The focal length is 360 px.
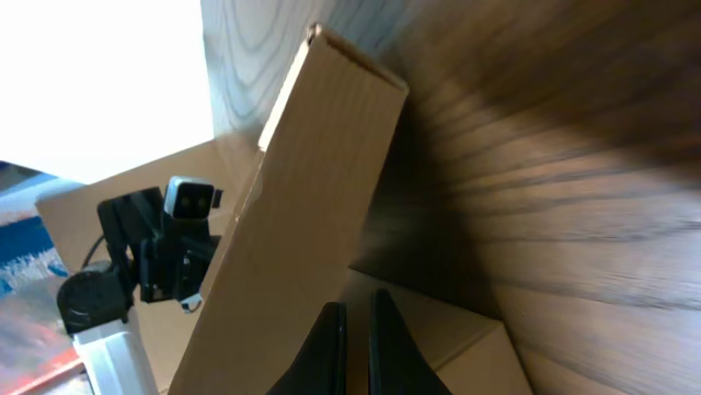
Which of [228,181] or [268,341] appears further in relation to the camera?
[228,181]

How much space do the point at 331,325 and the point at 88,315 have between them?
16.76 inches

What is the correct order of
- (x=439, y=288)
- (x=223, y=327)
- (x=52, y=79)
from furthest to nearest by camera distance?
(x=52, y=79) → (x=439, y=288) → (x=223, y=327)

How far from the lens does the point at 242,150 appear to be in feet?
1.957

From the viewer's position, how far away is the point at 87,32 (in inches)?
15.07

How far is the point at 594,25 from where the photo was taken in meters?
0.070

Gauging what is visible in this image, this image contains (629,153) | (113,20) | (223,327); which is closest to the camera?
(629,153)

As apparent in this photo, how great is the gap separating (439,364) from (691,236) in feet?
0.285

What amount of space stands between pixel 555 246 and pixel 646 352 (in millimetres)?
33

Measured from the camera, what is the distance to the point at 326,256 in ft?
0.364

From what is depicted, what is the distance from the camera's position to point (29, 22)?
0.334 m

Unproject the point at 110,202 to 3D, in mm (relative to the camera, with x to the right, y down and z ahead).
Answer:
(-273, 8, 406)

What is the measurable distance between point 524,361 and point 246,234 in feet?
0.390

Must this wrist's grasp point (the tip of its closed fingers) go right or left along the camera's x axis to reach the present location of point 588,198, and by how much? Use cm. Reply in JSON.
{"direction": "right", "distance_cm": 5.9}

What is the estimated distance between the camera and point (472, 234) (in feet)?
0.441

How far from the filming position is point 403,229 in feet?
0.603

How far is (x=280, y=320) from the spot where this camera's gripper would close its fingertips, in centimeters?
2.1

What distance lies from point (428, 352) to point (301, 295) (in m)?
0.064

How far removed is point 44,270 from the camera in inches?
36.77

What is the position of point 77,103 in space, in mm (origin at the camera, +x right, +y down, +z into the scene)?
(-401, -137, 522)

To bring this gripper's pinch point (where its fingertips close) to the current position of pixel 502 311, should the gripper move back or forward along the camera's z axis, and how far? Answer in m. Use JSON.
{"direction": "forward", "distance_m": 0.043}

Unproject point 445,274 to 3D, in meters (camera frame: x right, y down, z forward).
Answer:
(0.046, 0.037, 0.165)

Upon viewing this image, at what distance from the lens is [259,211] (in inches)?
3.95

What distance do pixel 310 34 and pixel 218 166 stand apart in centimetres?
105.2

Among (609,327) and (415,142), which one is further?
(415,142)

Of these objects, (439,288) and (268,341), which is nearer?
(268,341)

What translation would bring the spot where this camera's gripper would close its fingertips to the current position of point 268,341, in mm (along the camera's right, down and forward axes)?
(-22, 7, 7)
